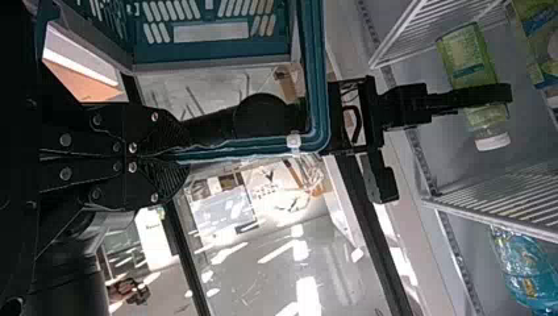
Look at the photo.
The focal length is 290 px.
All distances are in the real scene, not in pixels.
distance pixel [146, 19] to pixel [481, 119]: 49 centimeters
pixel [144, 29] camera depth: 39 centimeters
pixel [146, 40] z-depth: 39 centimeters
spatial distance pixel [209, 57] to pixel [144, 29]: 9 centimeters
